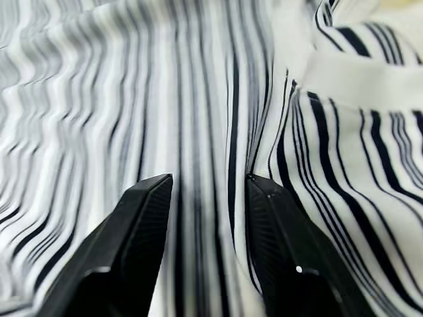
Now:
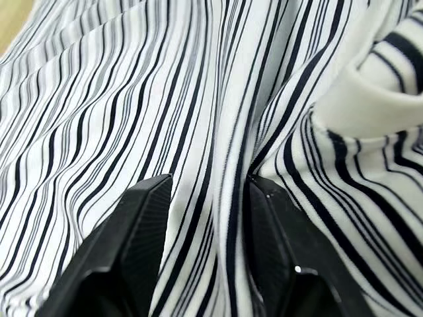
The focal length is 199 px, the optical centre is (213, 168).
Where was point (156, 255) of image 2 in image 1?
on the gripper
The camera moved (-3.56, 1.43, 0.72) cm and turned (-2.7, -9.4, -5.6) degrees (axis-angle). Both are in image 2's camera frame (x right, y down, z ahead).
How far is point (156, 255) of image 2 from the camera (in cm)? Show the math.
Match in image 1: it moves with the camera, so can't triangulate
Depth by eye ~ 7.3 cm
